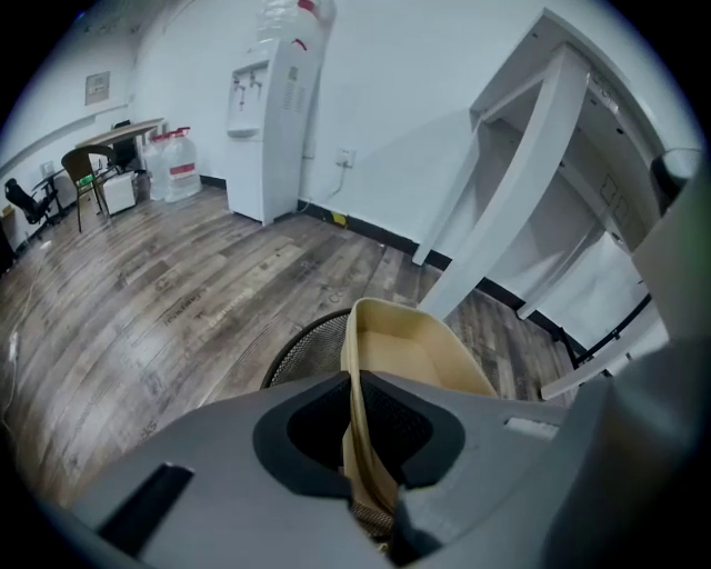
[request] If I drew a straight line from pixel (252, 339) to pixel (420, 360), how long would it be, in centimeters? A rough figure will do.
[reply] 42
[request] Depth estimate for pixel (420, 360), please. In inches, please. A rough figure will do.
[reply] 6
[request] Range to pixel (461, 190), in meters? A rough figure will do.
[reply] 0.56
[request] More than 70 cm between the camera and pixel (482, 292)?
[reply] Yes
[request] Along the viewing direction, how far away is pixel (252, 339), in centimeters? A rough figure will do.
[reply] 40
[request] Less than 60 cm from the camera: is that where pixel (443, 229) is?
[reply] No
